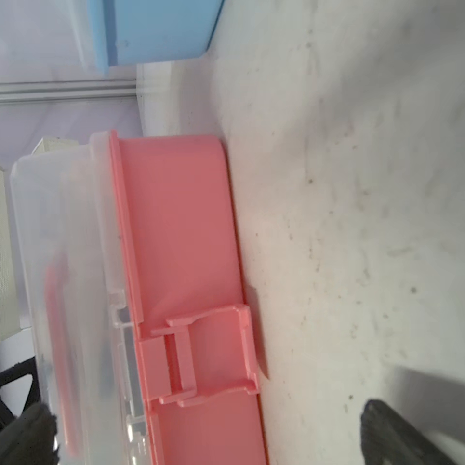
What's the spacing between the jaw tips and the pink toolbox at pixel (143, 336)? 3.9 in
fingertips to the pink latch, forward component along the approach axis only? 3.2 in
How far to the left or right of where the gripper is pointing is the pink latch? left 0.2 in
